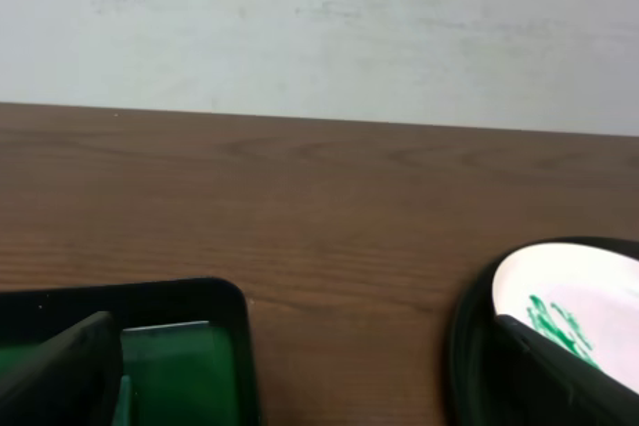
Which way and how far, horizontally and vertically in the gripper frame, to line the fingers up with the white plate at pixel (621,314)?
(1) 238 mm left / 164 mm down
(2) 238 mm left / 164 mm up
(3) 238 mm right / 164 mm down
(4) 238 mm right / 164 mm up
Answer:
(3)
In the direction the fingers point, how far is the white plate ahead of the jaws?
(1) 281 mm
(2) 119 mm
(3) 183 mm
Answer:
(3)
